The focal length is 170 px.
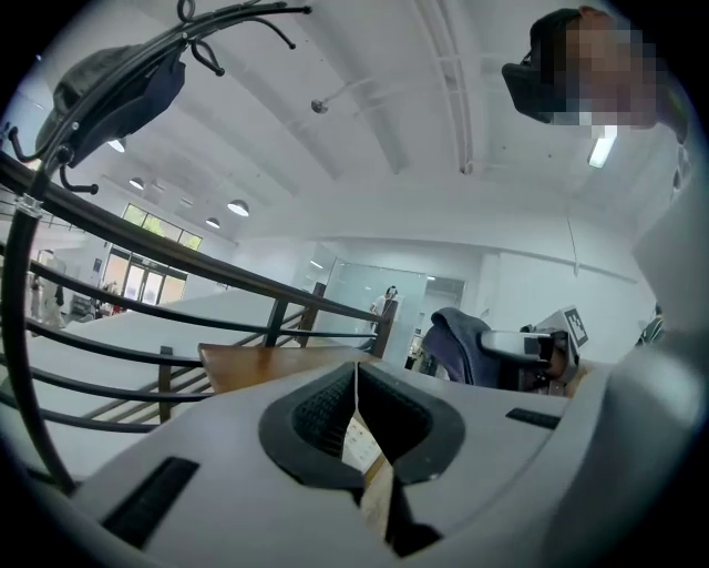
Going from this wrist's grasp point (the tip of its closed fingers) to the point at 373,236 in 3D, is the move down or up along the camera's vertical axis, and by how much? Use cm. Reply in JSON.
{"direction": "up", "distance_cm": 95.3}

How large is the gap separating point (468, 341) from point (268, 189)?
587.6 cm

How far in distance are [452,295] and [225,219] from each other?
27.547 ft

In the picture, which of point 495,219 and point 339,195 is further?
point 339,195

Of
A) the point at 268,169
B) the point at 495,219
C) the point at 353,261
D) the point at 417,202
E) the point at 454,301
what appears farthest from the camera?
the point at 353,261

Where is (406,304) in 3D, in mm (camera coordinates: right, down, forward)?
(1455, 577, 4730)

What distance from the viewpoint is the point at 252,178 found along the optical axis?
3.949m

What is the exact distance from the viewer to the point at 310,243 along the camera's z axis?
415.8 centimetres

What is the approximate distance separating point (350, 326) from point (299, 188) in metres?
4.320

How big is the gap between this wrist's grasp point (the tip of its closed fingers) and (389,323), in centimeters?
257.7

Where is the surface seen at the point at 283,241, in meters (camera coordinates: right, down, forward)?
(-2.111, -1.261, 4.573)

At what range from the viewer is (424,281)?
185.28 inches

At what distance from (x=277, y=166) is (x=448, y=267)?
5.407 metres

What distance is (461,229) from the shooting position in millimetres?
2370

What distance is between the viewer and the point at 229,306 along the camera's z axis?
6.121ft

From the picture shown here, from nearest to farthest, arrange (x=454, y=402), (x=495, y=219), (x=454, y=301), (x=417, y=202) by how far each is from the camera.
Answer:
1. (x=454, y=402)
2. (x=495, y=219)
3. (x=417, y=202)
4. (x=454, y=301)

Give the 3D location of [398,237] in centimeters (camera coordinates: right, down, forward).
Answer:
(74.5, -82.0, 283.9)

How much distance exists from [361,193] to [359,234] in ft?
3.662

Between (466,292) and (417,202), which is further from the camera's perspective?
(466,292)

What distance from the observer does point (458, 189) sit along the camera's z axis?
2582 millimetres

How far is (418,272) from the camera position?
4.813 meters

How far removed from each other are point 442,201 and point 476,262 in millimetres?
2340

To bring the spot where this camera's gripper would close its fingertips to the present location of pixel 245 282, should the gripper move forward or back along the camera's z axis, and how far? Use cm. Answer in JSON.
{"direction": "forward", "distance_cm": 52.8}

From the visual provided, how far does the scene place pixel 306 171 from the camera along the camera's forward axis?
3.814 m

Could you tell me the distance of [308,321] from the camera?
321.0 cm

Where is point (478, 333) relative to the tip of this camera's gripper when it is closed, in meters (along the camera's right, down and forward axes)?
(0.136, 0.004, 0.059)

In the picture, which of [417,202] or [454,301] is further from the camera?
[454,301]
